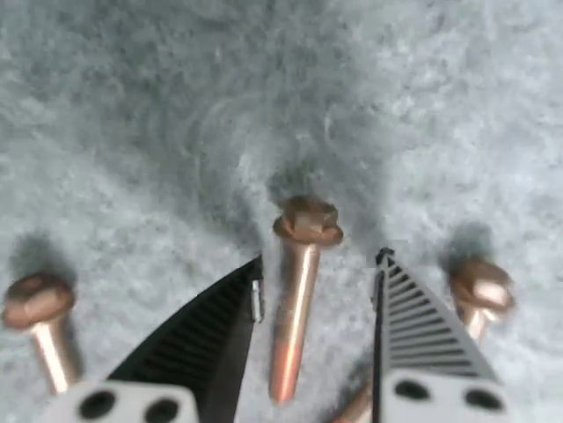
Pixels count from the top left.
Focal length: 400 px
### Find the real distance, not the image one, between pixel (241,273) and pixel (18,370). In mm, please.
91 mm

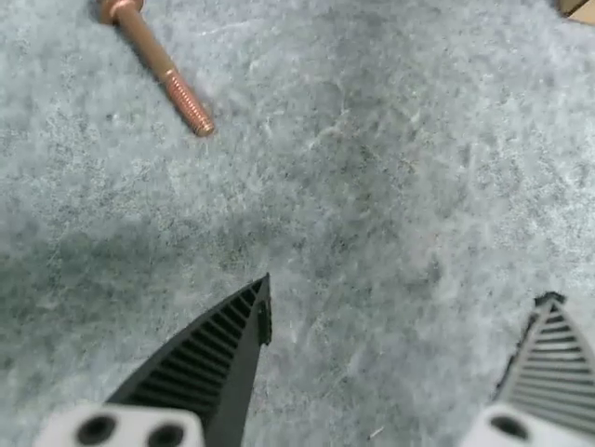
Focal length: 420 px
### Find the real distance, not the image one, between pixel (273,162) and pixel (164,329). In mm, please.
87 mm

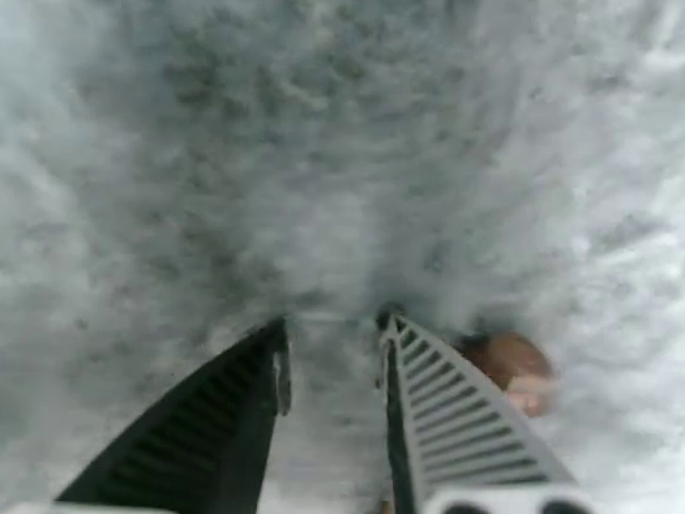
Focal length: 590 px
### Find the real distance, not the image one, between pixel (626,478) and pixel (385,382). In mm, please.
70 mm

